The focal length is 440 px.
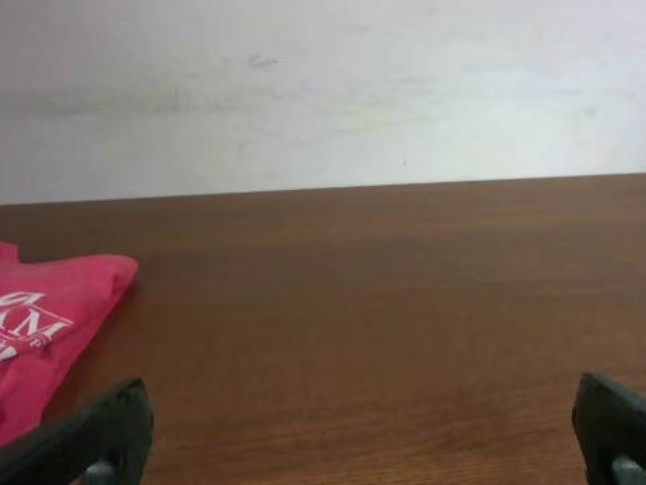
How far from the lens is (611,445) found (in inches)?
3.01

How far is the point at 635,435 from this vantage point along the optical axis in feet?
0.227

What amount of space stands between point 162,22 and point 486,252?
46.0 centimetres

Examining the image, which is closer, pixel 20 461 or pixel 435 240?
pixel 20 461

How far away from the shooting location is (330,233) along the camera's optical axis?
52.0cm

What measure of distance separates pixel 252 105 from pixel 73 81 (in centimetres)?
21.2

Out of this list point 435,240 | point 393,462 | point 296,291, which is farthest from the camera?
point 435,240

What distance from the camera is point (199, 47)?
1.789 ft

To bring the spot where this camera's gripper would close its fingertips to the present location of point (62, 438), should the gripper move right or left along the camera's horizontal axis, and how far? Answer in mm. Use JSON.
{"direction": "left", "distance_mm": 50}

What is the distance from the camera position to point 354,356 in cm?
34.1

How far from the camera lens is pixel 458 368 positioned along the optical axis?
323mm

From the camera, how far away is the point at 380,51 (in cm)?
55.1

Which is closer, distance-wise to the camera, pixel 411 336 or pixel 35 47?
pixel 411 336

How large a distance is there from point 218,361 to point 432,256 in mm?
243

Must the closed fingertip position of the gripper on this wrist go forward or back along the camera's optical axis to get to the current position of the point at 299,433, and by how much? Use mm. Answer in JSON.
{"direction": "forward", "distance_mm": 190}

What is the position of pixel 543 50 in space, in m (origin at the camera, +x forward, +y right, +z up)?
(0.553, 0.293, 0.256)

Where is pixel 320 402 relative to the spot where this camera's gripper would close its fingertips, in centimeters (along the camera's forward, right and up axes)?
(21.1, -0.9, -7.7)

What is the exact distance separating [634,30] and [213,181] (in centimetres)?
60.7

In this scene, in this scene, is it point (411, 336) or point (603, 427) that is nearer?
point (603, 427)

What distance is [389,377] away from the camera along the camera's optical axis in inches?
12.60

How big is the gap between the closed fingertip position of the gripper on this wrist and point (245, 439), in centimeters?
21.8

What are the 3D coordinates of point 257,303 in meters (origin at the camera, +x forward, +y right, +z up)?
(0.410, -0.059, -0.056)

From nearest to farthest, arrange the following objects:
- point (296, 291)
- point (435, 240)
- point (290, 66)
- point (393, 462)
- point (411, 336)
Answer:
point (393, 462), point (411, 336), point (296, 291), point (435, 240), point (290, 66)

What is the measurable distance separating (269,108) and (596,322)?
0.452 m

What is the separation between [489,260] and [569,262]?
86 millimetres

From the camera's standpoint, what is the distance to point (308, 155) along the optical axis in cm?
61.3

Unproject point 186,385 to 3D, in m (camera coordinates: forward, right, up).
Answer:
(0.329, -0.098, -0.104)
